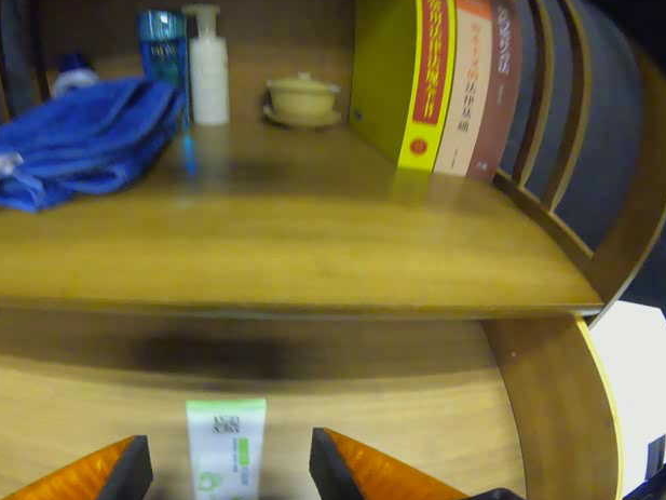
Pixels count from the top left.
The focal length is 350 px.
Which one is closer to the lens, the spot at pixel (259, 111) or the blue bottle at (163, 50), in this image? The blue bottle at (163, 50).
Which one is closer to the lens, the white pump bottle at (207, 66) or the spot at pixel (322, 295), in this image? The spot at pixel (322, 295).
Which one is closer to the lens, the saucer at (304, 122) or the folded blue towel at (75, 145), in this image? The folded blue towel.
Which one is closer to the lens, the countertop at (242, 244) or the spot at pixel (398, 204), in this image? The countertop at (242, 244).
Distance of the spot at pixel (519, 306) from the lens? 191 millimeters.
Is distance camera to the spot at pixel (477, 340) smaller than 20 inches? Yes.
